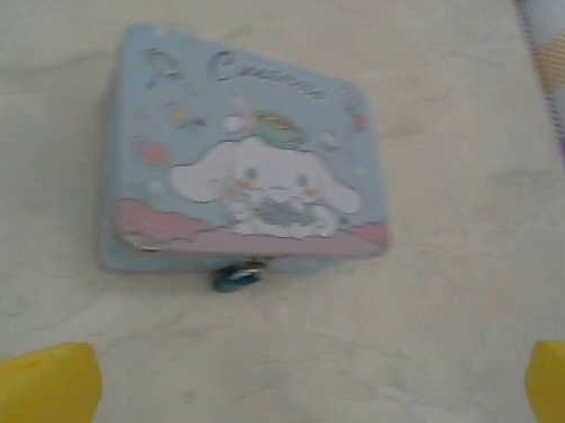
The left/right displacement of the tiny dark-teal padlock relative to the tool tip is 4 cm left.
Depth-wise, along the approach, the tiny dark-teal padlock lies in front of the fingers by 16 cm.
